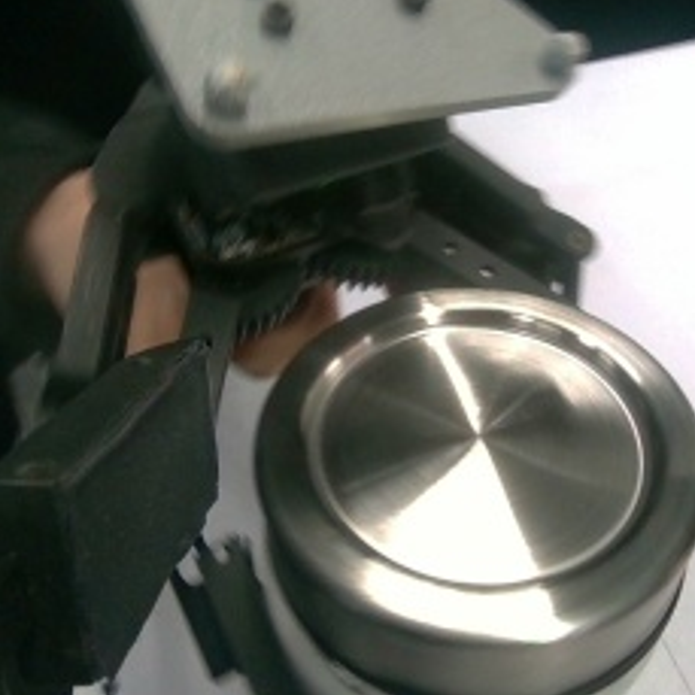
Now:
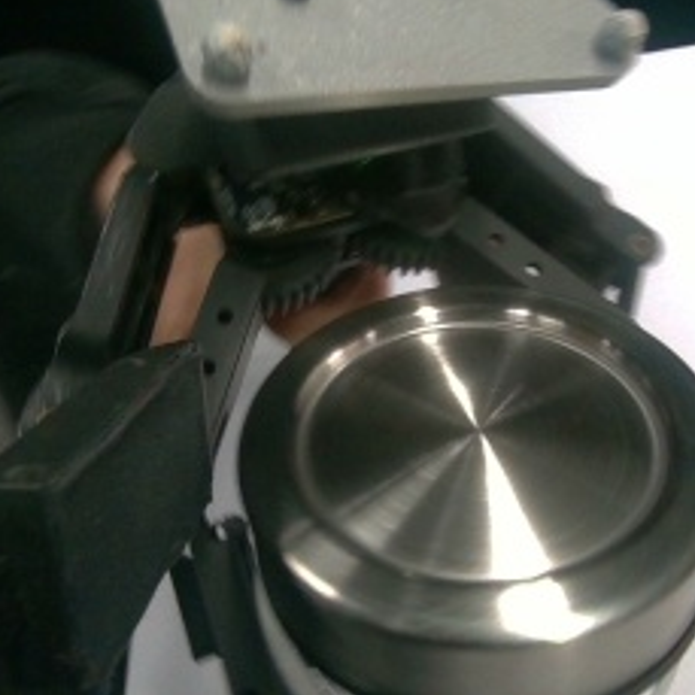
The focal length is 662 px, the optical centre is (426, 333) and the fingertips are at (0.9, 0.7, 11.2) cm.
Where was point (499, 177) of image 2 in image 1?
[446, 189]
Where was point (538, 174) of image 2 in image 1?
[483, 184]
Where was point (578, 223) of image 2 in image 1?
[521, 226]
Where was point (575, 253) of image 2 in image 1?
[520, 254]
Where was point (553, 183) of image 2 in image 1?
[497, 191]
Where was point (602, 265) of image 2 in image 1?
[545, 263]
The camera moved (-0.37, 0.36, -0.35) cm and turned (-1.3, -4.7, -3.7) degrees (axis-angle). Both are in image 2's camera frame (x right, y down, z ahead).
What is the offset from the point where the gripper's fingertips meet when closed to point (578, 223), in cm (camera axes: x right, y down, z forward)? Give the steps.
In image 1: (521, 226)
Lens distortion: small
With the camera's turn undone = (521, 226) rotated by (1.3, 4.7, 3.7) degrees = (585, 217)
Parallax in x = 585 - 578 = 7 px, too small to triangulate
Depth by eye ≈ 16.1 cm
Right of the camera = (x - centre x) * depth / focal length = (578 - 426) * 16.1 / 662 = 3.7 cm
Down from the camera = (y - centre y) * depth / focal length = (223 - 333) * 16.1 / 662 = -2.7 cm
Offset = (right, down, depth) - fingertips = (3.7, -2.7, 16.1) - (0.9, 0.7, 11.2) = (2.8, -3.4, 4.9) cm
Is that point where the fingertips would close? no
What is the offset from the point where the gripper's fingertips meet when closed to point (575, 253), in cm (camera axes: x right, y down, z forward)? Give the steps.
In image 1: (520, 254)
Lens distortion: small
With the camera's turn undone = (520, 254) rotated by (1.3, 4.7, 3.7) degrees = (582, 246)
Parallax in x = 582 - 575 = 7 px, too small to triangulate
Depth by eye ≈ 16.5 cm
Right of the camera = (x - centre x) * depth / focal length = (575 - 426) * 16.5 / 662 = 3.7 cm
Down from the camera = (y - centre y) * depth / focal length = (253 - 333) * 16.5 / 662 = -2.0 cm
Offset = (right, down, depth) - fingertips = (3.7, -2.0, 16.5) - (0.9, 0.7, 11.2) = (2.8, -2.7, 5.3) cm
Is that point where the fingertips would close? no
